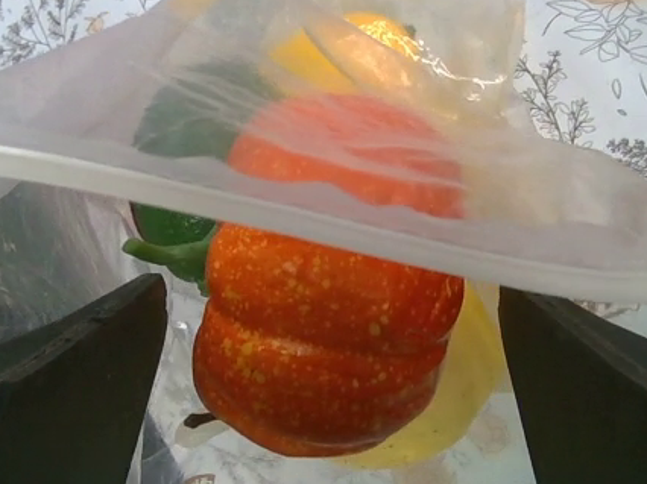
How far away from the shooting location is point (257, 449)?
31.7cm

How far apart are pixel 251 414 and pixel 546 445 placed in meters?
0.06

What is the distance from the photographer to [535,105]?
0.27 m

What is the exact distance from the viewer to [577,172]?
0.26 metres

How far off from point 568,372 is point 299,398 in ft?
0.16

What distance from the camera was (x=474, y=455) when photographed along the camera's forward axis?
0.892 feet

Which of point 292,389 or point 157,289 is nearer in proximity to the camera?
point 292,389

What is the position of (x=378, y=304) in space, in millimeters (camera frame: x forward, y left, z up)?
(116, -11, -12)

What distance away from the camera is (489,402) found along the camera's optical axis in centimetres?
27.1

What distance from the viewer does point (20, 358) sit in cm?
9.3

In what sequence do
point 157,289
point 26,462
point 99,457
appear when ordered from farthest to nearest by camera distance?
point 157,289
point 99,457
point 26,462

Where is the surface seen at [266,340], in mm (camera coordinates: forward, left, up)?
(121, 11, -20)

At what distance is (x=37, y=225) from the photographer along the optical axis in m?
0.39

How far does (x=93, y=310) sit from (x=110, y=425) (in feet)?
0.07

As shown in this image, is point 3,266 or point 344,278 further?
point 3,266

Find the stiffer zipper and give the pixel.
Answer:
[5,163]

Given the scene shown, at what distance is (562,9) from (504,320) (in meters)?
0.19

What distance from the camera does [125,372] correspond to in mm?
123
